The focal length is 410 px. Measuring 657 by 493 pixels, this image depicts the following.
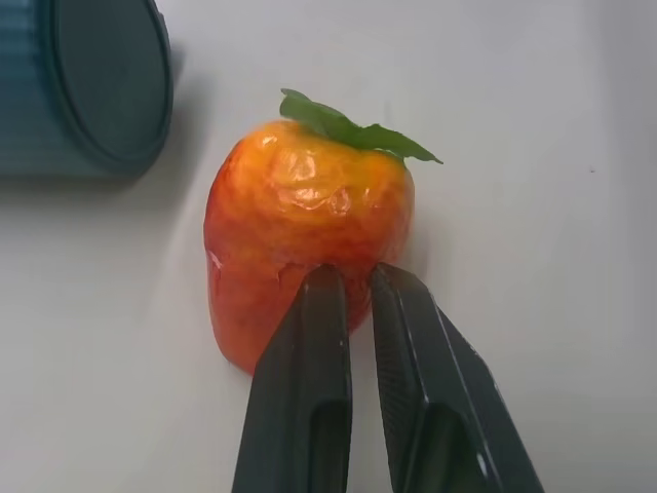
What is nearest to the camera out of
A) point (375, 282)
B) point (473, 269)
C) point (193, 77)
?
point (375, 282)

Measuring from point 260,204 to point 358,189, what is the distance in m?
0.024

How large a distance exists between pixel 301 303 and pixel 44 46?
0.099m

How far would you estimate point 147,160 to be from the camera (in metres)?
0.155

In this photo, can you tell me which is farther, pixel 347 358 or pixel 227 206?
pixel 227 206

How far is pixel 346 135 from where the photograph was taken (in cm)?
10.6

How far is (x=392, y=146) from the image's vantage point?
110mm

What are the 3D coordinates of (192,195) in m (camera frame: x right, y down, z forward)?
(-0.051, -0.020, 0.152)

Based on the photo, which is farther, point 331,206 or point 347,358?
point 331,206

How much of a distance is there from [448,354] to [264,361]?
0.030m

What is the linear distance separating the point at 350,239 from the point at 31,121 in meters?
0.098

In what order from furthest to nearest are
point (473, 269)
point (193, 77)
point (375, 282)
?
point (193, 77)
point (473, 269)
point (375, 282)

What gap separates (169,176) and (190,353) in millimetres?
72

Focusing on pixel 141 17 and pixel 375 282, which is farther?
pixel 141 17

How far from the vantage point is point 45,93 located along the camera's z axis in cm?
10.9

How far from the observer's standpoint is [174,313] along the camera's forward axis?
12.8cm

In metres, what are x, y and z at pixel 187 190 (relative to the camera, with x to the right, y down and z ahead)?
(-0.053, -0.022, 0.153)

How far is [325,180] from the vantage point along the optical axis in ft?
0.317

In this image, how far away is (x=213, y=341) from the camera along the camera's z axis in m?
0.123

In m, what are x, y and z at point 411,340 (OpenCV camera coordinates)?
(0.014, 0.015, 0.066)

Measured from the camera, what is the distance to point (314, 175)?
97 millimetres

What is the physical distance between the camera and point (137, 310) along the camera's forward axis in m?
0.131
